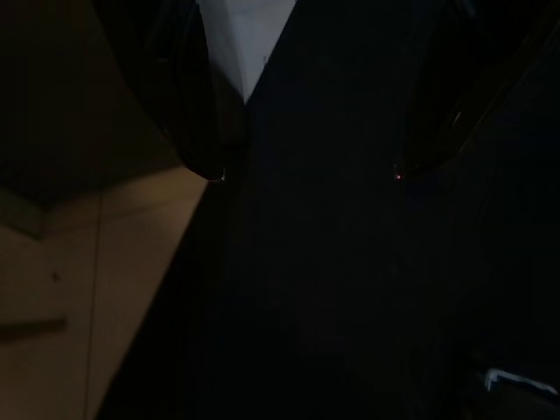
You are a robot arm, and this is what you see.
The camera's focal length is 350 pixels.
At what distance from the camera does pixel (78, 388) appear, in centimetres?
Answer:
Looks like 76.0 cm.
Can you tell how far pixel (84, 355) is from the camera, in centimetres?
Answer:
Around 77.8 cm.
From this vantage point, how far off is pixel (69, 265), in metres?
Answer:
Approximately 0.851 m.
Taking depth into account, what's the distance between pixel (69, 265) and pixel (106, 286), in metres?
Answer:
roughly 0.125 m
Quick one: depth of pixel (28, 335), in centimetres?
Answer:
Pixel (28, 335) sits about 81.4 cm away.
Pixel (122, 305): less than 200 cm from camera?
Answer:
yes
